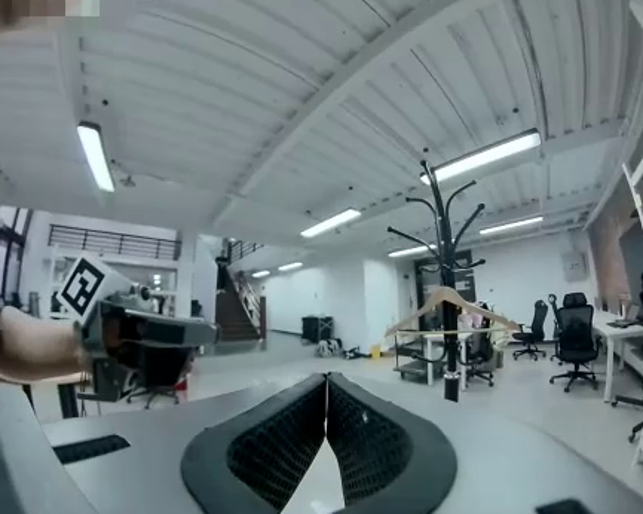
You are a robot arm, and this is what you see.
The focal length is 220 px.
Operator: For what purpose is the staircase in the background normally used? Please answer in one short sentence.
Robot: It is normally used for walking between different floors of a building.
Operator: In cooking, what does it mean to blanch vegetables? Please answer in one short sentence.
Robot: It means to boil them briefly and then cool them quickly in cold water.
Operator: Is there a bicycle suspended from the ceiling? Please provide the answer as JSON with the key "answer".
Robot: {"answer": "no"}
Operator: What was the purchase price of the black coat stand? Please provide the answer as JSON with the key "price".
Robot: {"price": "cannot be determined from the photo"}
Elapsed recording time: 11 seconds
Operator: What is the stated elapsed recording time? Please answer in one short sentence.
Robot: The stated elapsed recording time is 11 seconds.
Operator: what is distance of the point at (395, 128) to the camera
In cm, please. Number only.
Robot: 201
